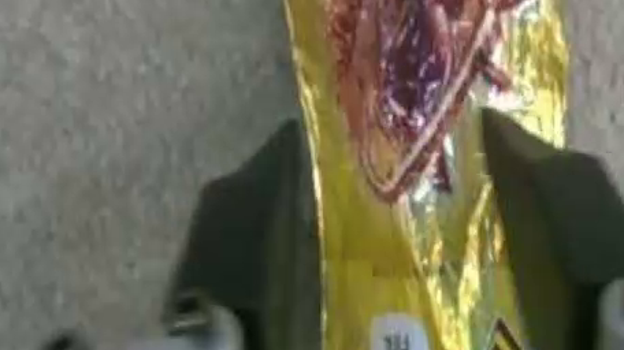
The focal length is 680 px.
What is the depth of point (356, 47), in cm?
14.6
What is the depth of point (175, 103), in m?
0.146
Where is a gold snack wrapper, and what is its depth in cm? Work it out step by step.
Location: (420, 18)
Endpoints: (299, 99), (565, 79)
Apparent size = √((565 − 299)² + (99 − 79)²) = 267 px
Actual size ≈ 6.1 cm
Distance = focal length × actual size / apparent size = 680 × 6.1 / 267 = 15.5 cm
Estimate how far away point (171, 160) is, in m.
0.144
